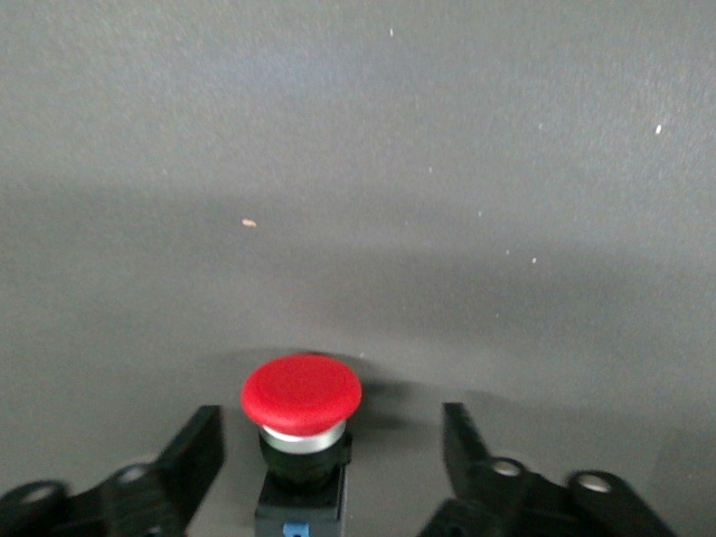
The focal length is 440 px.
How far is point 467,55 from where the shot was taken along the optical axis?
0.142m

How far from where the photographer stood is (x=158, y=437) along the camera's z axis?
0.179 metres

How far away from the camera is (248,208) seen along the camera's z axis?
15.6cm

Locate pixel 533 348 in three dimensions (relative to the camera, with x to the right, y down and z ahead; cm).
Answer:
(6.5, 2.9, 16.4)

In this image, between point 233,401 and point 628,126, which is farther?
point 233,401

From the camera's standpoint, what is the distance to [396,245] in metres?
0.157

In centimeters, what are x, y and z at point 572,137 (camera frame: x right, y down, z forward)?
(7.2, -4.6, 14.6)

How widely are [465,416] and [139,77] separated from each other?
158 mm

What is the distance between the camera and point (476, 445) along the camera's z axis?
0.402 ft

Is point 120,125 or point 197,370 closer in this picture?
point 120,125

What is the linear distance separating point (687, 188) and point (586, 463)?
0.112 m

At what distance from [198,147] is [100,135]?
3.5 centimetres

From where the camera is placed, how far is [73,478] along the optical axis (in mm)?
185

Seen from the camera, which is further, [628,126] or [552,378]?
[552,378]

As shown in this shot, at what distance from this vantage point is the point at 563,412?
0.170m

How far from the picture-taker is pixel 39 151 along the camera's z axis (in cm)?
15.4

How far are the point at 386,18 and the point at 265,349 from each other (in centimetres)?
12.5

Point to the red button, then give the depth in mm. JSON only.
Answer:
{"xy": [301, 431], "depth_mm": 131}
